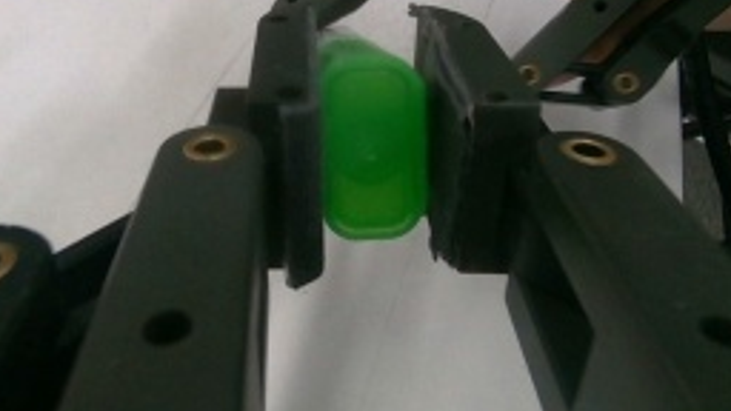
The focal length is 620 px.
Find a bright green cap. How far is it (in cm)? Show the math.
Position in the image: (375, 98)
Opposite edges: (372, 46), (376, 237)
Apparent size = sqrt((376 - 372)^2 + (237 - 46)^2) = 191 px
Actual size: about 3.1 cm
Depth = focal length * actual size / apparent size = 620 * 3.1 / 191 = 10.1 cm
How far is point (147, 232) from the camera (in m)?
0.065
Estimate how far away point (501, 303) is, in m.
0.217
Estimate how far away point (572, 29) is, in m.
0.149
